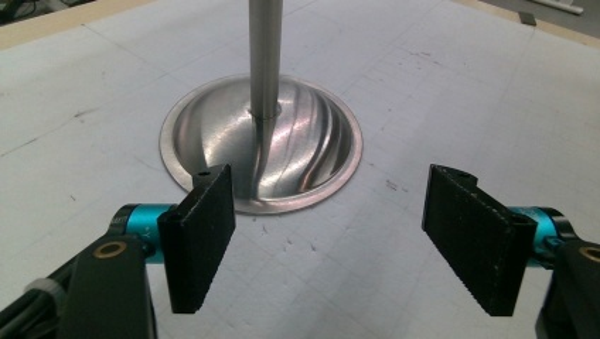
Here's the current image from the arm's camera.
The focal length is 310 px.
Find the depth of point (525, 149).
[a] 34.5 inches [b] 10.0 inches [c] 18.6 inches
[b]
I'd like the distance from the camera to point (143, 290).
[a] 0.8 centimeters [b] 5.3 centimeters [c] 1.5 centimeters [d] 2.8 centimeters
[b]
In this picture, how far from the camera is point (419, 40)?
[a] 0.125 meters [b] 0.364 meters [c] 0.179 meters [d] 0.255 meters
[b]
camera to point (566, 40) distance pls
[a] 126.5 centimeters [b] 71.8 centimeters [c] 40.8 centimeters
[c]
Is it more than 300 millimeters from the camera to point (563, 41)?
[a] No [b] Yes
[b]
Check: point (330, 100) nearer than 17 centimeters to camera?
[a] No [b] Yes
[a]
